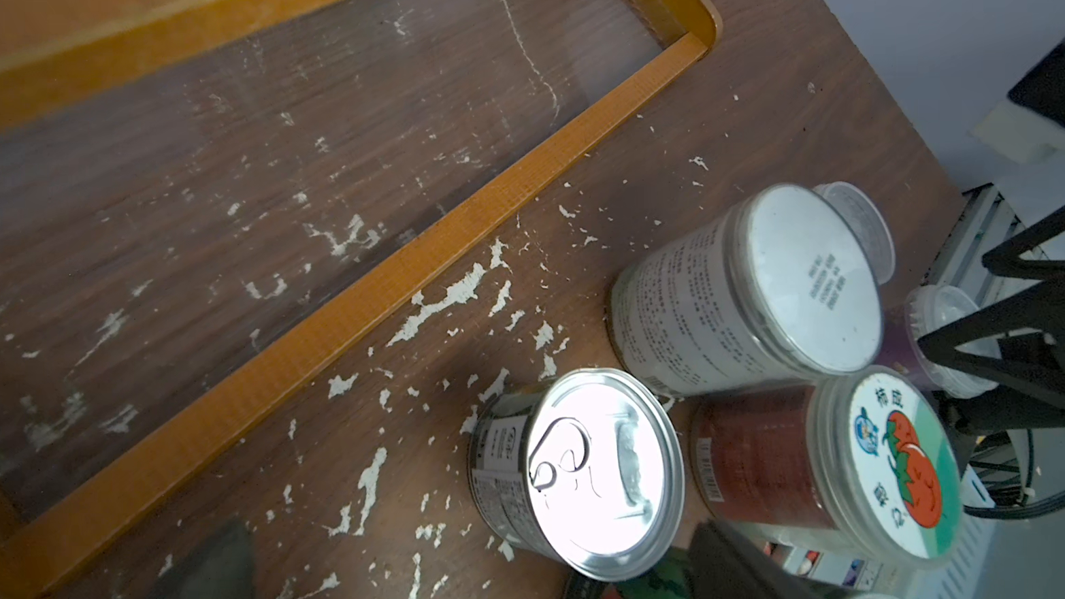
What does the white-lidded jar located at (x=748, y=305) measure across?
Best guess: 3.0 in.
